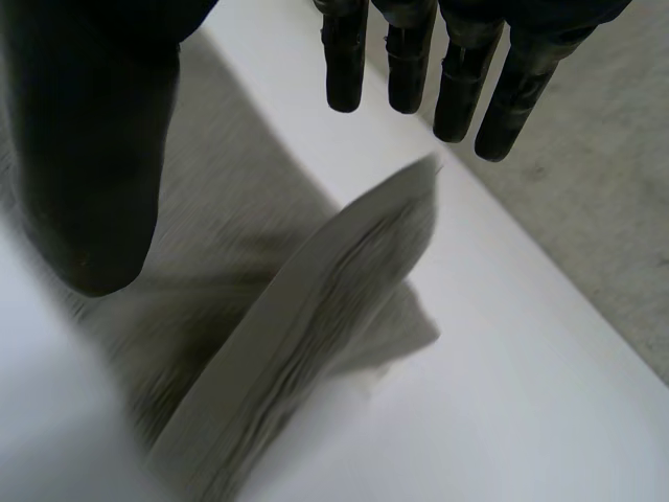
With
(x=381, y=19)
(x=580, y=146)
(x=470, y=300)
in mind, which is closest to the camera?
(x=470, y=300)

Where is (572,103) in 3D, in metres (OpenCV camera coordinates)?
(0.345, -0.206, 0.582)

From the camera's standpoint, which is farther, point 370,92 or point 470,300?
point 370,92

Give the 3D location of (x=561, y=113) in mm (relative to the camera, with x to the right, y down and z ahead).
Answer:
(335, -195, 592)

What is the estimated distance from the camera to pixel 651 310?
0.559m

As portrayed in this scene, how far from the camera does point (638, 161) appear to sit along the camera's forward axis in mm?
546

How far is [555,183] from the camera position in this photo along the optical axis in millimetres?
611

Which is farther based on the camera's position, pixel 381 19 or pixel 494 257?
pixel 381 19

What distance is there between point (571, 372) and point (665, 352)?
0.671ft

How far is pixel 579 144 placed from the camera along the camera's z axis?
0.584 m

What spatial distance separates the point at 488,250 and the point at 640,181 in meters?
0.229

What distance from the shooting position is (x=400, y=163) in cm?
53.6

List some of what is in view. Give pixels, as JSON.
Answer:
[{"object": "towel", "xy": [315, 303]}]

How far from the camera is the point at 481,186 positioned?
2.166 ft

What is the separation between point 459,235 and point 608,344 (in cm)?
25.9

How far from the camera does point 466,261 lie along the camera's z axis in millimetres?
497

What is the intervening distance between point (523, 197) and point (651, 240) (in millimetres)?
175

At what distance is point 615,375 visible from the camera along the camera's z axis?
506 mm
